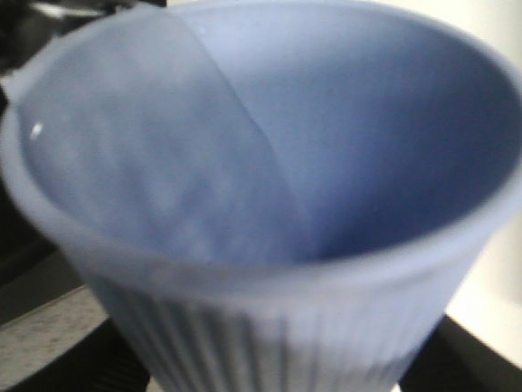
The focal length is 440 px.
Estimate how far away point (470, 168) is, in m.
0.09
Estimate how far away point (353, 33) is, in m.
0.11
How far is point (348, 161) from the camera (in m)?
0.13
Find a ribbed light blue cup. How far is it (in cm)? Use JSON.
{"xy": [268, 208], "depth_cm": 14.7}
